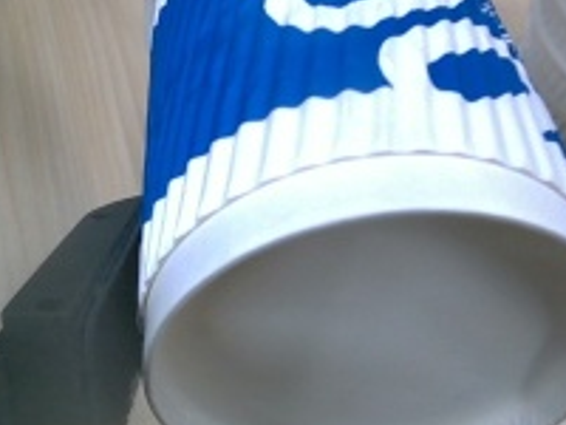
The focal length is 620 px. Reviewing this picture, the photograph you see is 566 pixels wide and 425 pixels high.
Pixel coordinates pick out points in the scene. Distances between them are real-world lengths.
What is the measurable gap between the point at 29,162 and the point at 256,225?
0.590 ft

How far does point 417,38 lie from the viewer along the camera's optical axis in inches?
2.65

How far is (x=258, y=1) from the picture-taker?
7.4 cm

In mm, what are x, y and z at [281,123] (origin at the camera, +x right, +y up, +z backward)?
(0, 9, -62)

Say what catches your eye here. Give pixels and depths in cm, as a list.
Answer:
- cup (357, 75): 6.3 cm

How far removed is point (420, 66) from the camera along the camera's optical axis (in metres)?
0.06

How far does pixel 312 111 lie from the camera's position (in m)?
0.06

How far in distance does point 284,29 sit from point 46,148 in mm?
167

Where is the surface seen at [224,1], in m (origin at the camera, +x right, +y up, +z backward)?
(-0.007, 0.027, -0.077)

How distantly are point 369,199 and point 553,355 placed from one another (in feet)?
0.13

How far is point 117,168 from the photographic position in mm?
207

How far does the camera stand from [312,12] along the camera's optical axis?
71 millimetres

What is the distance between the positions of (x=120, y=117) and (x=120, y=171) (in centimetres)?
2.2

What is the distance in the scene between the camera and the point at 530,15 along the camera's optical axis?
0.579ft

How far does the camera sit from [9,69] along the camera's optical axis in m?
0.23
